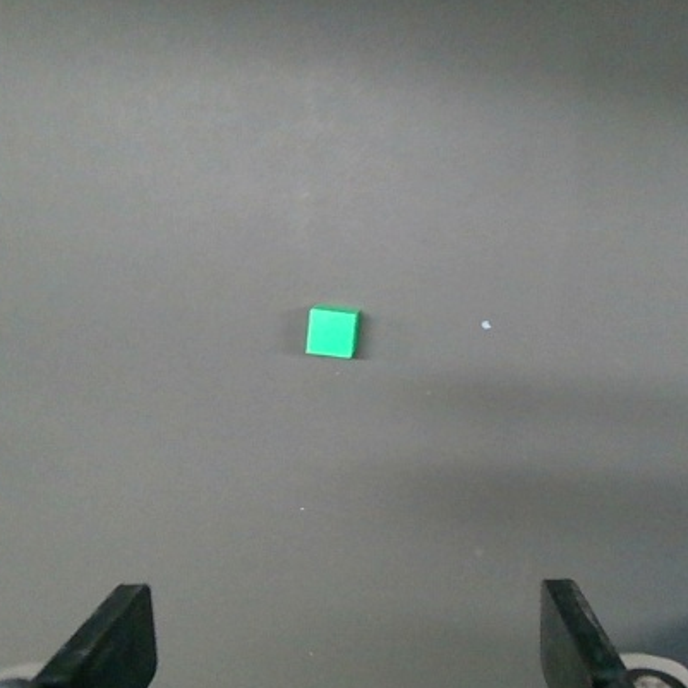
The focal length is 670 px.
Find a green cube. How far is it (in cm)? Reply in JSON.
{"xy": [335, 325], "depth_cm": 52.0}
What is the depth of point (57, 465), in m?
0.589
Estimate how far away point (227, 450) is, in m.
0.580
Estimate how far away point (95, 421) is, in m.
0.579
